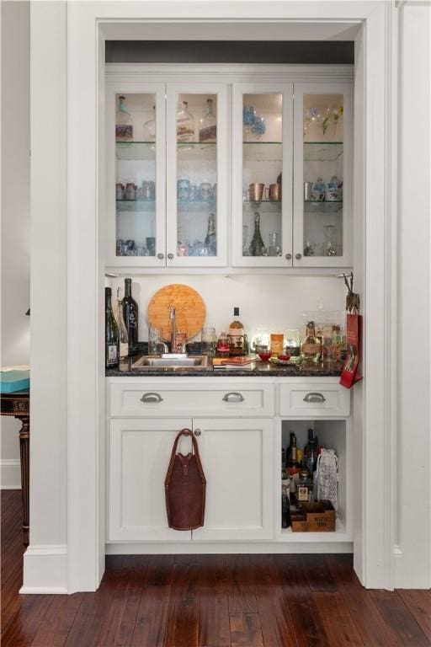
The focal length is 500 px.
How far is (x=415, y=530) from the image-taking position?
2164 millimetres

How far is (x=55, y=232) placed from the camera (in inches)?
84.0

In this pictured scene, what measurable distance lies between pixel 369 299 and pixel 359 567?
1186 millimetres

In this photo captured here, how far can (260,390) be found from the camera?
2.35 metres

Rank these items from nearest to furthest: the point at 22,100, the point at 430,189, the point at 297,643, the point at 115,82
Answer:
1. the point at 297,643
2. the point at 430,189
3. the point at 115,82
4. the point at 22,100

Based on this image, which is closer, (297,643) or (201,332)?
(297,643)

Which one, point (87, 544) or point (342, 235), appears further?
point (342, 235)

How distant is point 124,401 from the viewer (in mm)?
2336

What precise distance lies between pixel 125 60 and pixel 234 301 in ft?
4.78

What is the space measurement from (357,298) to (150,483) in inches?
50.3

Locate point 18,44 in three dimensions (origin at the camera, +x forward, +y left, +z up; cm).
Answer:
(314, 123, 175)

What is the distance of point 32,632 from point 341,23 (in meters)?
2.72

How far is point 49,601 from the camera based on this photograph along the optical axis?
2.06 meters

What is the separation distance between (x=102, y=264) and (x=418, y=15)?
171cm

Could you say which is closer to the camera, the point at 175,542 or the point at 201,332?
the point at 175,542

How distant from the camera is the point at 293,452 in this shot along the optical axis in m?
2.67

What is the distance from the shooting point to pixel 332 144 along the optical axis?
268cm

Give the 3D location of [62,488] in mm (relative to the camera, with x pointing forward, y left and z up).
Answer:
(2160, 657, -708)

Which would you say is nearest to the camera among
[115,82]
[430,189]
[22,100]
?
[430,189]

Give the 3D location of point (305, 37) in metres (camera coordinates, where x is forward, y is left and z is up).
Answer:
(2.25, -0.40, 1.28)

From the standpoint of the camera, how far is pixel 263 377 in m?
2.36

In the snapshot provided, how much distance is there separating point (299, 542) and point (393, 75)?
2.13 meters

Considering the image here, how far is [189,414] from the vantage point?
234 cm
